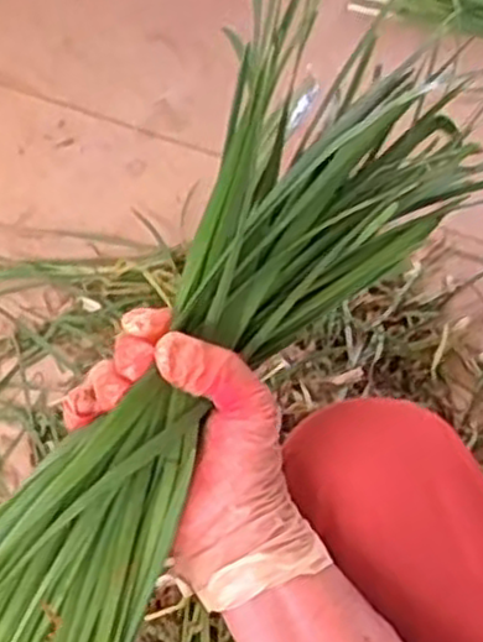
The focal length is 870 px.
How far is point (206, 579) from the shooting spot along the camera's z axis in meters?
0.410

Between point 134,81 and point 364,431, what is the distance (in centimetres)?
105.9

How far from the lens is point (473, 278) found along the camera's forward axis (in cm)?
112.2

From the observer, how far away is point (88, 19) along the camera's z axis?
4.843 feet

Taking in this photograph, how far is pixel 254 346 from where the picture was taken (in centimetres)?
43.4

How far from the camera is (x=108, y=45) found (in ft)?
4.701

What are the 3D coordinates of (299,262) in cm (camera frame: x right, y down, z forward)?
(2.8, -2.8, 44.9)

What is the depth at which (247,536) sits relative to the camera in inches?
16.05

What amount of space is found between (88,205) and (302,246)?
807mm

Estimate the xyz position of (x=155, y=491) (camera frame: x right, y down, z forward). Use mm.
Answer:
(-41, 81, 403)

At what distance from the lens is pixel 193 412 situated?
1.371ft

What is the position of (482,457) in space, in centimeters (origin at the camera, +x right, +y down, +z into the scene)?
(26.1, 15.0, 95.1)

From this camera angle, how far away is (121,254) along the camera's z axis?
1145 mm

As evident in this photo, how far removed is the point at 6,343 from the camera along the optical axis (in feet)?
3.504

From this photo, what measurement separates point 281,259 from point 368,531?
0.470 ft
